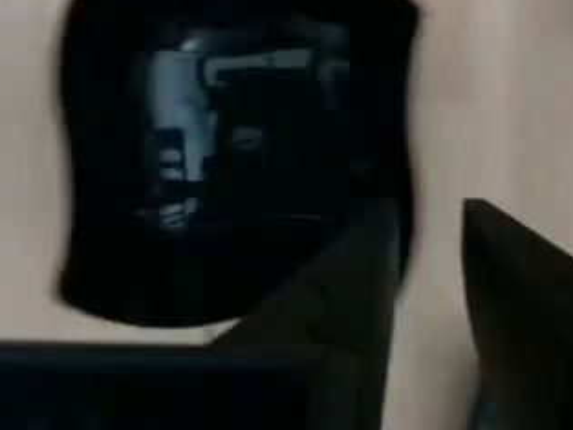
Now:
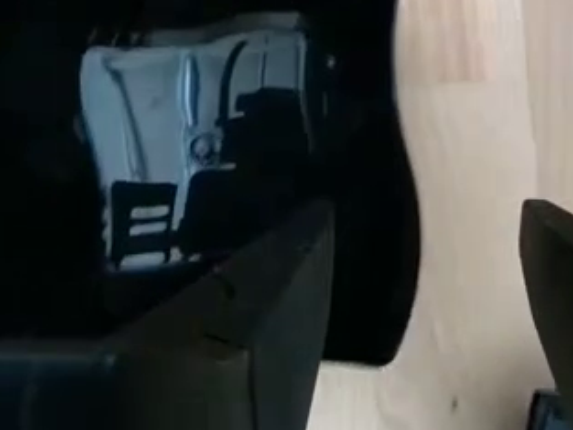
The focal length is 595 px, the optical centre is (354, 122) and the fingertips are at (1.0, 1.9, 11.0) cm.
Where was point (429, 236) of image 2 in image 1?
[421, 223]
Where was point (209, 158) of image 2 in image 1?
[251, 147]
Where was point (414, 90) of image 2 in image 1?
[419, 105]
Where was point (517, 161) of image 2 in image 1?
[495, 166]
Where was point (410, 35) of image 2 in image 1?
[420, 61]
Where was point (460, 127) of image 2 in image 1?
[453, 135]
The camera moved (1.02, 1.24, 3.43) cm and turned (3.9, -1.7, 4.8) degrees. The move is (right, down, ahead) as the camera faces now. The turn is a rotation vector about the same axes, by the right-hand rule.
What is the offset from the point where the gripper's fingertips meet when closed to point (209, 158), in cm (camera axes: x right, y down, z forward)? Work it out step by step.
Match in image 1: (251, 147)
Lens distortion: small
Corrected for the turn = (251, 147) rotated by (-3.9, 1.7, -4.8) degrees = (273, 195)
Shift in x = 273 - 209 = 64 px
Pixels from centre = 273 - 354 = -81 px
Depth = (focal length * move right - pixels from centre * move ahead) / shift = (595 * 1.02 - (-81) * 3.43) / 64 = (606.9 - (-277.83)) / 64 = 884.73 / 64 = 13.8 cm
Right of the camera = (x - centre x) * depth / focal length = (209 - 354) * 13.8 / 595 = -3.4 cm
Down from the camera = (y - centre y) * depth / focal length = (158 - 122) * 13.8 / 595 = 0.8 cm
Offset = (right, down, depth) - fingertips = (-3.4, 0.8, 13.8) - (1.0, 1.9, 11.0) = (-4.4, -1.1, 2.8) cm
If I closed now, would that point be between the fingertips? no
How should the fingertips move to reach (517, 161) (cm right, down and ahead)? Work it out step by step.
Match in image 1: (495, 166)
Lens distortion: small
Corrected for the turn = (495, 166) rotated by (-3.9, 1.7, -4.8) degrees = (520, 195)
Shift in y = 195 - 161 = 34 px
Pixels from centre = 195 - 122 = 73 px
Depth = (focal length * move down - pixels from centre * move ahead) / shift = (595 * 1.24 - 73 * 3.43) / 34 = (737.8 - 250.39) / 34 = 487.41 / 34 = 14.3 cm
Right of the camera = (x - centre x) * depth / focal length = (517 - 354) * 14.3 / 595 = 3.9 cm
Down from the camera = (y - centre y) * depth / focal length = (161 - 122) * 14.3 / 595 = 0.9 cm
Offset = (right, down, depth) - fingertips = (3.9, 0.9, 14.3) - (1.0, 1.9, 11.0) = (2.9, -1.0, 3.3) cm
If I closed now, would that point be between the fingertips? no
